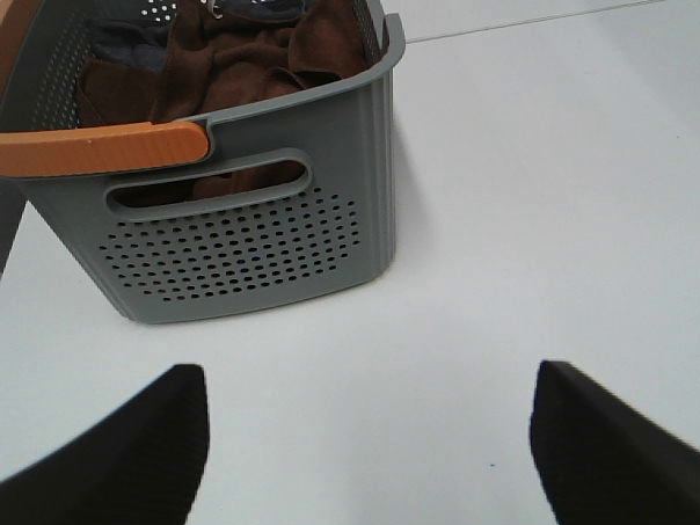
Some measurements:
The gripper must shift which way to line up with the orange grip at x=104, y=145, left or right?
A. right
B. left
B. left
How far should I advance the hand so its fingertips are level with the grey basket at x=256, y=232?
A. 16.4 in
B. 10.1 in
B. 10.1 in
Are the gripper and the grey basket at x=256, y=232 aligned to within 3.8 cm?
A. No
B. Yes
A. No
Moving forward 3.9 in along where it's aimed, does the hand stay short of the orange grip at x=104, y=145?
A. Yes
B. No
A. Yes
